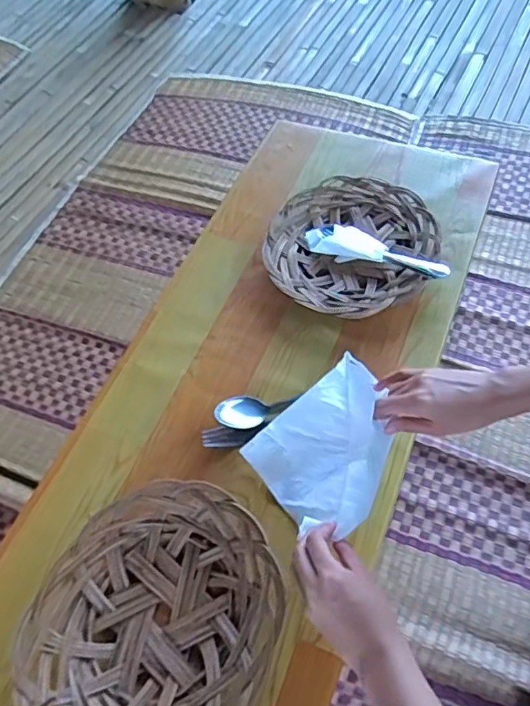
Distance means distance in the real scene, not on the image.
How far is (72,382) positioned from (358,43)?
3.705 ft

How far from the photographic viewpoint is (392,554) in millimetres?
849

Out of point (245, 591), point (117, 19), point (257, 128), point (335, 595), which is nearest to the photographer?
point (335, 595)

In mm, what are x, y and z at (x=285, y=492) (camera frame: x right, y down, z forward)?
(27, 149, 614)

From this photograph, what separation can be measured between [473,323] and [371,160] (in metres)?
0.376

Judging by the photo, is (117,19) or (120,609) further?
(117,19)

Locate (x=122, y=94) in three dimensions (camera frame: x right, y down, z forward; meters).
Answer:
(-0.388, -0.726, 1.503)

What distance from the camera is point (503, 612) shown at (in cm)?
77.8

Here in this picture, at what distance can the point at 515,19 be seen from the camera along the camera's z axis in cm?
130.8

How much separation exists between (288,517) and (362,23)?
140.6cm

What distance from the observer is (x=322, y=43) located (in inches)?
56.35

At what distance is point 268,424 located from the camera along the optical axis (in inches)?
24.77

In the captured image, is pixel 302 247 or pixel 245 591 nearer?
pixel 245 591

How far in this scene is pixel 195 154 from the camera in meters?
1.334

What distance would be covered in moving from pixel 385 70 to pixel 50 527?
1.273 meters

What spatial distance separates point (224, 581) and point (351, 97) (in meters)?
1.154

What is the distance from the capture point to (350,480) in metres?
0.569

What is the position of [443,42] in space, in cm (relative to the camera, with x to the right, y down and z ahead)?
(49.1, -86.1, 133.4)

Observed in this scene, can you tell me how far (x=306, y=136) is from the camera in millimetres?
868

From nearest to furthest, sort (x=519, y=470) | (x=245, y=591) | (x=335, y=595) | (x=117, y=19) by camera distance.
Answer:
1. (x=335, y=595)
2. (x=245, y=591)
3. (x=519, y=470)
4. (x=117, y=19)

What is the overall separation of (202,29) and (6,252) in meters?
0.887

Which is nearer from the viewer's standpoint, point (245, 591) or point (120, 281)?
point (245, 591)

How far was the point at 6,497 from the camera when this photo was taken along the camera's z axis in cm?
101.9
